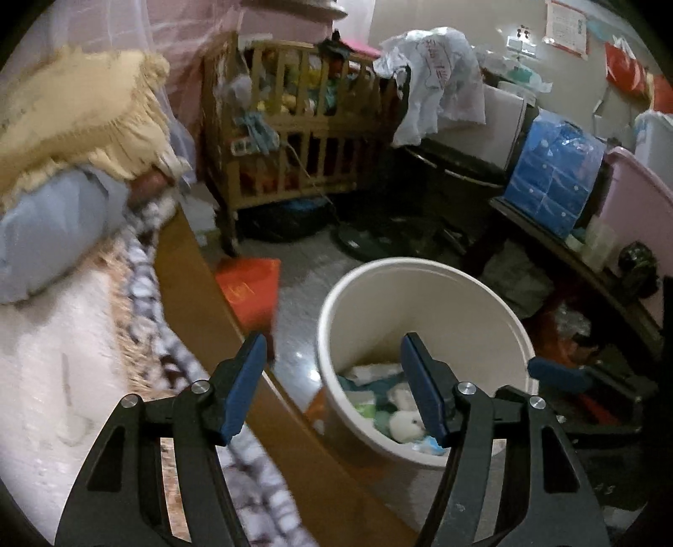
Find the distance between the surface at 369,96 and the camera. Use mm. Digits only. 918
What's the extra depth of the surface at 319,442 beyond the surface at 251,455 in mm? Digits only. 30
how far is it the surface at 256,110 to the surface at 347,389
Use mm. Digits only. 843
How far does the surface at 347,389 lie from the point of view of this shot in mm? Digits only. 379
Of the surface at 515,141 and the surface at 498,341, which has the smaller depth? surface at 498,341
